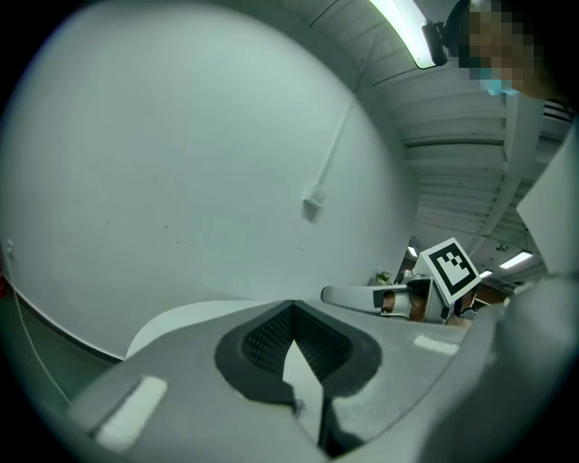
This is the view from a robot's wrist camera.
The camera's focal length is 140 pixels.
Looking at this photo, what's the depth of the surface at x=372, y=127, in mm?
Approximately 783 millimetres.
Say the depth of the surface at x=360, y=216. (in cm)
Approximately 86.2 centimetres.
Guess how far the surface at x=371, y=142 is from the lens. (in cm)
Approximately 79.9 centimetres.
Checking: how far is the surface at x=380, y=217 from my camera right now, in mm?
Approximately 1014 millimetres.
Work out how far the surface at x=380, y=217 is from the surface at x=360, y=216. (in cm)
Approximately 31.4 centimetres.
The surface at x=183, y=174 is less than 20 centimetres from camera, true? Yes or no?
No.
